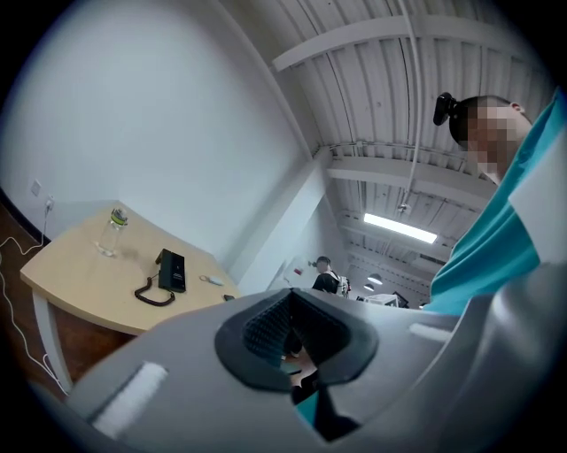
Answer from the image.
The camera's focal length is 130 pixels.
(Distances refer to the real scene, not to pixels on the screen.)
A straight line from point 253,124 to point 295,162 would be 0.76 m long.
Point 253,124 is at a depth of 1.16 m.
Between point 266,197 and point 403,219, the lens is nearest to point 266,197.
